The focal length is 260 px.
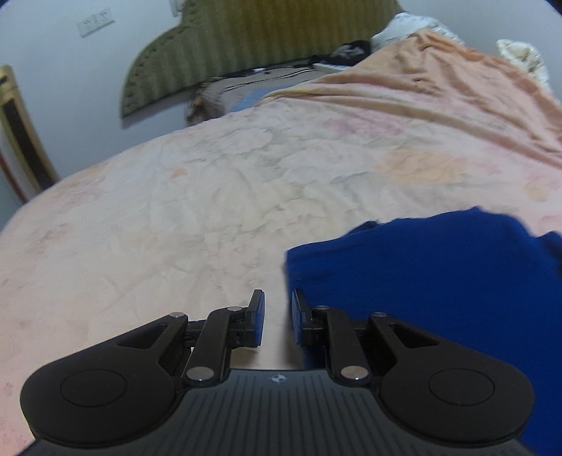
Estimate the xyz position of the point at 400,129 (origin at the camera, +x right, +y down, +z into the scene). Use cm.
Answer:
(16.9, -14.3, 31.4)

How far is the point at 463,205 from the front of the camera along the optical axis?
195 millimetres

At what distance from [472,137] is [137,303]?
0.440 meters

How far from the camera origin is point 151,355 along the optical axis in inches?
2.48

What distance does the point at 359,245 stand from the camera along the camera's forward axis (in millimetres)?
163

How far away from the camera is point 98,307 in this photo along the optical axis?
187 millimetres

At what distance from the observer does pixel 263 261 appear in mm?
198

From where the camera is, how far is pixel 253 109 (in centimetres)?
48.2

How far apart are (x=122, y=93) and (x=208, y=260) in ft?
3.905

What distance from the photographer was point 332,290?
146 millimetres

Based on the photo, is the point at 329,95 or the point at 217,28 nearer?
the point at 329,95

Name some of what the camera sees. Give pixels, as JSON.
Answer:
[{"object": "garment", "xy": [422, 281]}]

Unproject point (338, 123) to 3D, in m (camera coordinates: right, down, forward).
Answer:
(0.089, -0.161, 0.356)

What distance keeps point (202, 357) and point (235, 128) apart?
0.414 metres

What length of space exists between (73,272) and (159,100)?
1.112 m

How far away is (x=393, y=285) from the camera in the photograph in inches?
5.36

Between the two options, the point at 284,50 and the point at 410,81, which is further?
the point at 284,50

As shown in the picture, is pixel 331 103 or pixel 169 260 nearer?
pixel 169 260
